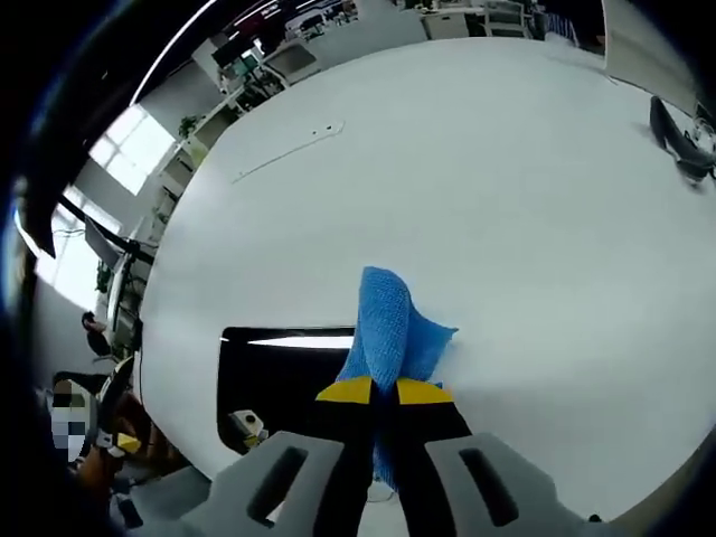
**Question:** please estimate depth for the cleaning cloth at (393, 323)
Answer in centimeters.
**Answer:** Close to 11.3 cm.

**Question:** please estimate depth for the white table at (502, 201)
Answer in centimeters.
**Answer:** Close to 19.6 cm.

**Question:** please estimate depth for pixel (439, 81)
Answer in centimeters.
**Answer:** Close to 34.2 cm.

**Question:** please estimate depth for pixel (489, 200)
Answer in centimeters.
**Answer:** Close to 20.2 cm.

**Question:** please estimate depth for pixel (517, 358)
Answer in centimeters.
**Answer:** Close to 14.2 cm.

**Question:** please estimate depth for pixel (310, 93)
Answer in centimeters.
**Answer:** Close to 55.1 cm.

